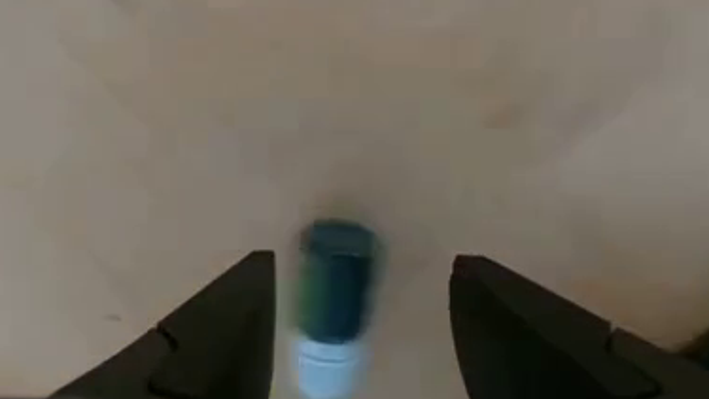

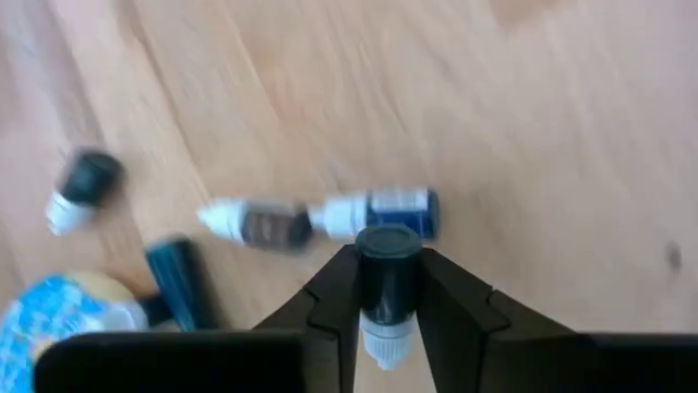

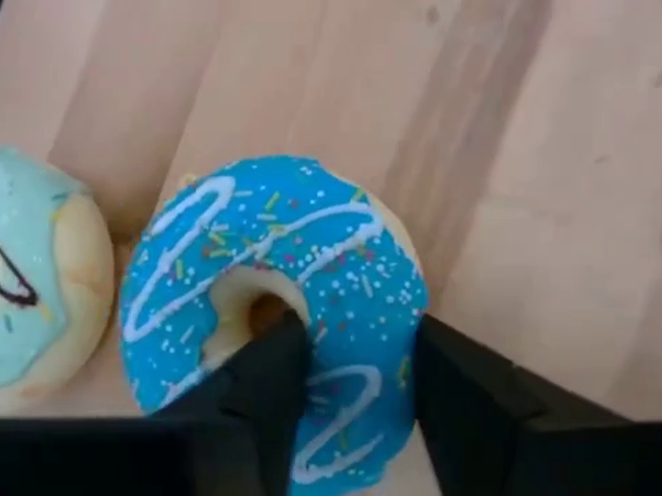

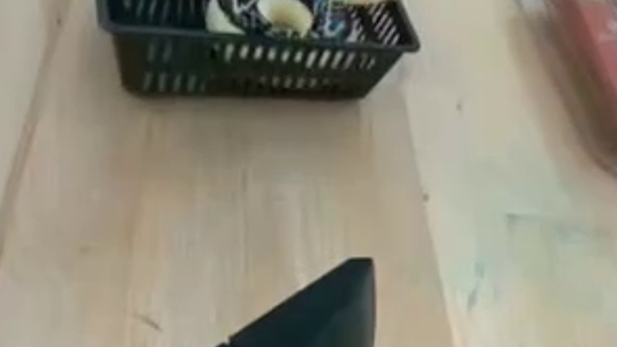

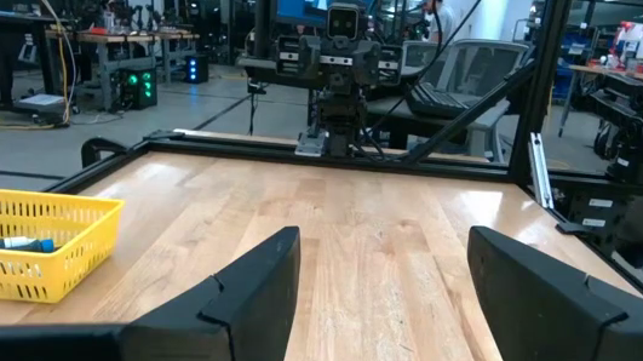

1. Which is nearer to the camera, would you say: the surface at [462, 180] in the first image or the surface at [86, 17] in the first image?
the surface at [86, 17] in the first image
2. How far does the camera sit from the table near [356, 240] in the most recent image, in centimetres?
50.2 centimetres
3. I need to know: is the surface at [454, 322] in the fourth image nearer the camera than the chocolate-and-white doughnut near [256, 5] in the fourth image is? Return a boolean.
true
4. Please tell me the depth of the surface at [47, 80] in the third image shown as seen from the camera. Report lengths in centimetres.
15.0 centimetres
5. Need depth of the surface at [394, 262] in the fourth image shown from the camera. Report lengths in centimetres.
32.5 centimetres
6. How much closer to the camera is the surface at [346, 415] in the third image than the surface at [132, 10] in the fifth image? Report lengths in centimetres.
456.2 centimetres
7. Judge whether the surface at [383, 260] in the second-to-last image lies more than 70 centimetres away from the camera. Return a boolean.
false
